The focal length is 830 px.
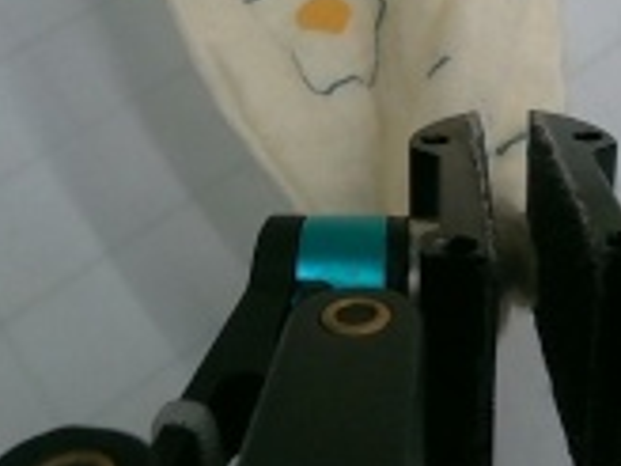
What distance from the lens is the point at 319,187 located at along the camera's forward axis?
0.11 meters

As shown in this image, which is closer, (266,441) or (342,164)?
(266,441)

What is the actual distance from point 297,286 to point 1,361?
0.06 meters

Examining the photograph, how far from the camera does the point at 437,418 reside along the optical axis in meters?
0.08

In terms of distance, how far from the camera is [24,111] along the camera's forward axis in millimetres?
138

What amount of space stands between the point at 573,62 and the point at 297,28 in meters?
0.05

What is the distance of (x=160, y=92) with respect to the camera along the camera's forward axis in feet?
0.45

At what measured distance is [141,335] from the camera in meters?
0.13

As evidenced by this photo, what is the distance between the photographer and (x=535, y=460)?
11.7cm

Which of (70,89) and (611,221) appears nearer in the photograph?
(611,221)

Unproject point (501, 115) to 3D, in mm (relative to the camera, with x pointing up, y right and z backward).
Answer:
(15, 25, -103)

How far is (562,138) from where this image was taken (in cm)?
9.0

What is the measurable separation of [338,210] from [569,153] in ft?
0.11

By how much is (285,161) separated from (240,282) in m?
0.02

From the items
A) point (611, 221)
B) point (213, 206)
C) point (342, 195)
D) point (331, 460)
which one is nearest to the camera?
point (331, 460)

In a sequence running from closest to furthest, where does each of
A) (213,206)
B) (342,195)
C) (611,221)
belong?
1. (611,221)
2. (342,195)
3. (213,206)

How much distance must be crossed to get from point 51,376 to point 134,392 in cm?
1.2

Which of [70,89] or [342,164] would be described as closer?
[342,164]

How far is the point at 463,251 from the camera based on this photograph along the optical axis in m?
0.08

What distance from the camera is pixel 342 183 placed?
0.363 ft

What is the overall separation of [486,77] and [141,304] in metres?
0.06

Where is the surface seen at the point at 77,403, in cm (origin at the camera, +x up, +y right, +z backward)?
(-2.3, -3.2, -12.3)

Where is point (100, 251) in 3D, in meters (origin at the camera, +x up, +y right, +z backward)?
(-0.002, -0.031, -0.130)
